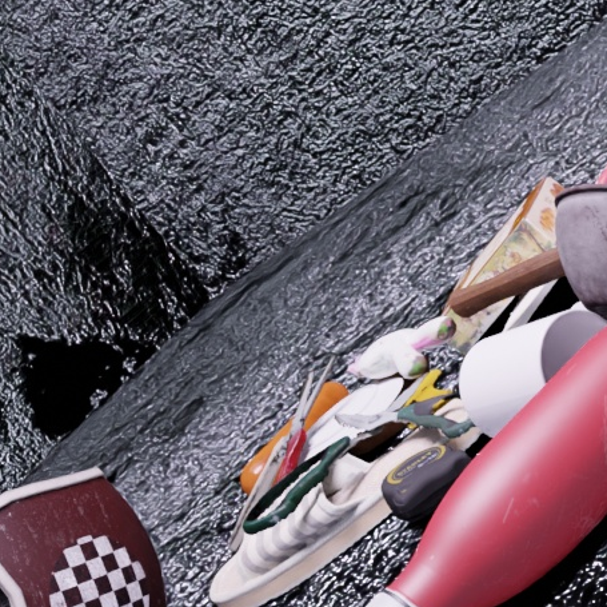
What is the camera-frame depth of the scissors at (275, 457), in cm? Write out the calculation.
Edges: (329, 357), (235, 550)
Physical span across the view ≈ 19.3 cm
Apparent span = √((329 − 235)² + (550 − 357)²) = 215 px
Focal length ≈ 1220 px
Depth = focal length × physical span ÷ apparent span = 1220 × 19.3 ÷ 215 = 109.5 cm
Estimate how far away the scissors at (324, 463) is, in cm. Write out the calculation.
Edges: (242, 531), (471, 420)
Physical span across the view ≈ 18.8 cm
Apparent span = √((471 − 242)² + (531 − 420)²) = 254 px
Depth = focal length × physical span ÷ apparent span = 1220 × 18.8 ÷ 254 = 90.3 cm
